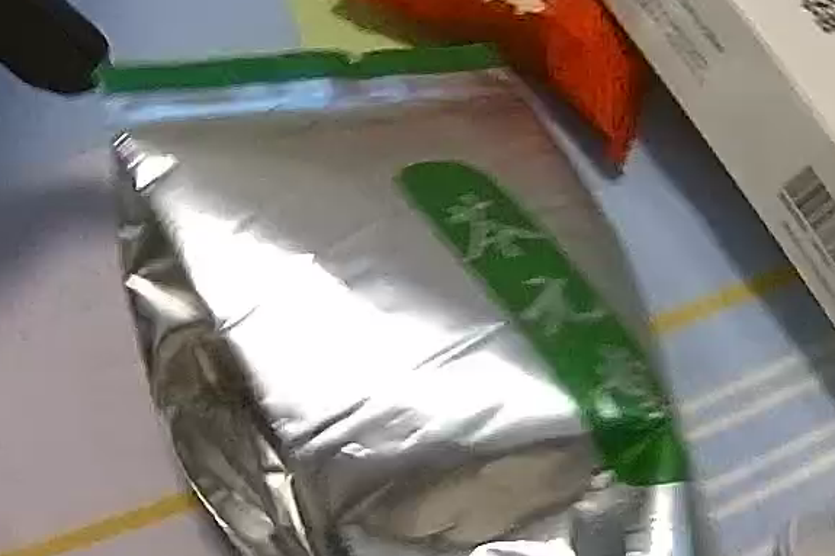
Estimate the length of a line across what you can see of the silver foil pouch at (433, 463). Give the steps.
Real size ≈ 5.7 cm
Edges: (222, 528), (663, 394)
Size in pixels = √((663 − 222)² + (528 − 394)²) = 461 px
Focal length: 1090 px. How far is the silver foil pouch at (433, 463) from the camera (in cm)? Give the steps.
Depth = focal length × real size / size in pixels = 1090 × 5.7 / 461 = 13.5 cm
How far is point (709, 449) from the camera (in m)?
0.186
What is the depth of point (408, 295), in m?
0.134
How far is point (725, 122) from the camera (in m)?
0.189
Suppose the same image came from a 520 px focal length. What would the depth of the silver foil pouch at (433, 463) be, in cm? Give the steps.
Depth = focal length × real size / size in pixels = 520 × 5.7 / 461 = 6.4 cm
